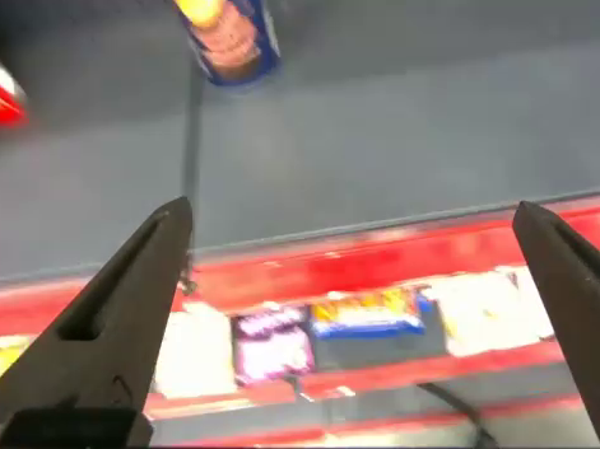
(1) Depth estimate for point (14, 215), please.
Solution: roughly 32.8 centimeters
(2) For point (465, 242) and point (246, 28), which is farther from the camera?
Solution: point (246, 28)
(3) What distance separates point (32, 172) from the camera?
Solution: roughly 34.9 centimeters
(4) How much distance separates the camera from point (405, 79)?
Solution: roughly 32.9 centimeters
